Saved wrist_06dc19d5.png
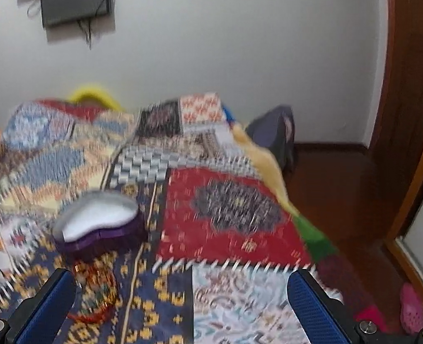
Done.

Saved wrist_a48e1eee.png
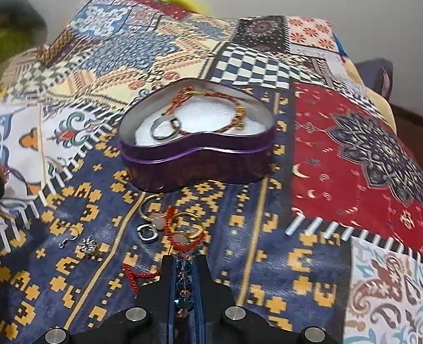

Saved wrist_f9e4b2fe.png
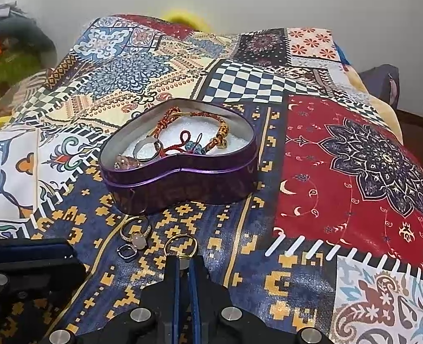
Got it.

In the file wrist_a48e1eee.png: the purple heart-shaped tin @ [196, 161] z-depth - 15 centimetres
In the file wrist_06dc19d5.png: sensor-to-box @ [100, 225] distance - 25 centimetres
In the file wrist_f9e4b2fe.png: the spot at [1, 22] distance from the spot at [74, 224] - 177 centimetres
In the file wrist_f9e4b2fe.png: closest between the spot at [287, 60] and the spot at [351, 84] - the spot at [351, 84]
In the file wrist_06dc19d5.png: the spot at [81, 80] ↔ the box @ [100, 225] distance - 137 centimetres
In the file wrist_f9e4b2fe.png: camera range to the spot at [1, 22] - 98 centimetres
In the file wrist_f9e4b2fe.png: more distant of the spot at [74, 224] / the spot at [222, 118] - the spot at [222, 118]
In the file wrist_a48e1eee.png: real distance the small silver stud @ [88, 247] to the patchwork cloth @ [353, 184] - 17 centimetres
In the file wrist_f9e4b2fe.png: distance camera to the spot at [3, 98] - 91 centimetres
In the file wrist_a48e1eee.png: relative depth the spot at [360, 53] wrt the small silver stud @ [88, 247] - 107 centimetres
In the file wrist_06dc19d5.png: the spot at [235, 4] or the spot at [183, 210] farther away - the spot at [235, 4]
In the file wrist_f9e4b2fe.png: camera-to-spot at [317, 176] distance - 16 centimetres
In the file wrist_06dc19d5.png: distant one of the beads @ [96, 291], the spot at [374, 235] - the spot at [374, 235]
